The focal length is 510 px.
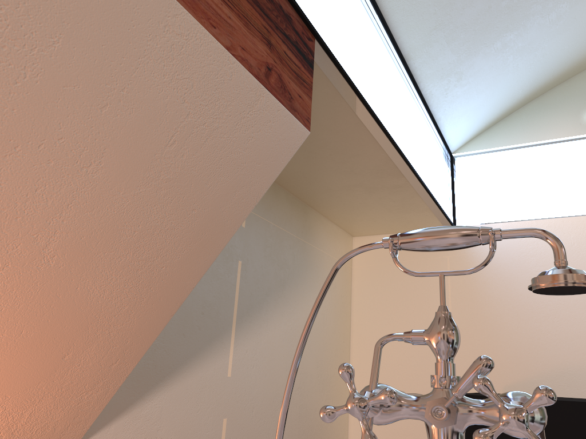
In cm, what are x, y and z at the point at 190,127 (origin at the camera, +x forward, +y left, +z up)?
(125, 25, 28)

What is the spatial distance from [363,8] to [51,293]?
193 centimetres

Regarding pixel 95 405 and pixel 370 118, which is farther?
pixel 370 118

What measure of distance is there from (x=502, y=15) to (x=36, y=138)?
9.05 feet

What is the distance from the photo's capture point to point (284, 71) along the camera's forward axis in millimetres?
1482

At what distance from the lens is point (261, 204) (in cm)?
286

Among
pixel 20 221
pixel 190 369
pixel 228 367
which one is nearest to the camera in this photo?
pixel 20 221

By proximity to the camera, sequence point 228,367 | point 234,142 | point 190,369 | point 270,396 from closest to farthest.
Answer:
point 234,142 → point 190,369 → point 228,367 → point 270,396

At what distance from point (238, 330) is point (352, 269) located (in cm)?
166

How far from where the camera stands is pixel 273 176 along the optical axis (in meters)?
1.58

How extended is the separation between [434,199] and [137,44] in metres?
2.44

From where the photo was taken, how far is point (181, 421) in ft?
6.98

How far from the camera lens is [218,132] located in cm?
132

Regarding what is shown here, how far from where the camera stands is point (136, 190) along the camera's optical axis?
1239 mm

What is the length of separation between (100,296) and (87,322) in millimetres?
84

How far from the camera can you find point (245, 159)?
1.45 m

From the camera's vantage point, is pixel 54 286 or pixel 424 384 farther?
pixel 424 384

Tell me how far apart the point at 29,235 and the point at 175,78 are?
48 cm

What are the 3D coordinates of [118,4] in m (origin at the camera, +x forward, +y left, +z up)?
(0.98, 0.34, 0.46)

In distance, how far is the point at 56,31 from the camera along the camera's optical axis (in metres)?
0.93

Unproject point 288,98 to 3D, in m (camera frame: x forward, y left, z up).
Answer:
(1.48, 0.01, 0.41)

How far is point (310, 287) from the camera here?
332cm

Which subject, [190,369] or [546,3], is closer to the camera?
[190,369]
